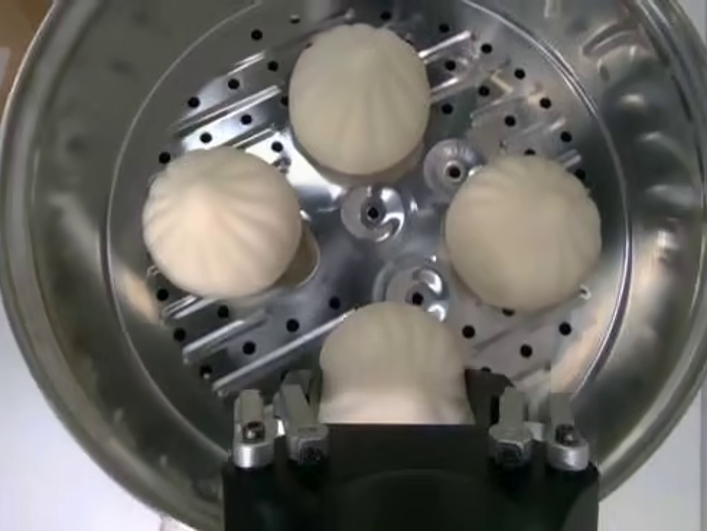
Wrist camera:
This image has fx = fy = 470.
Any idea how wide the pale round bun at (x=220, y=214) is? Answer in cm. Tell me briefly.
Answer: The span of the pale round bun at (x=220, y=214) from edge to edge is 7.4 centimeters.
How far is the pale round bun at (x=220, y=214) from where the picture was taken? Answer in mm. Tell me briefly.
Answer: The z-distance from the camera to the pale round bun at (x=220, y=214) is 210 millimeters.
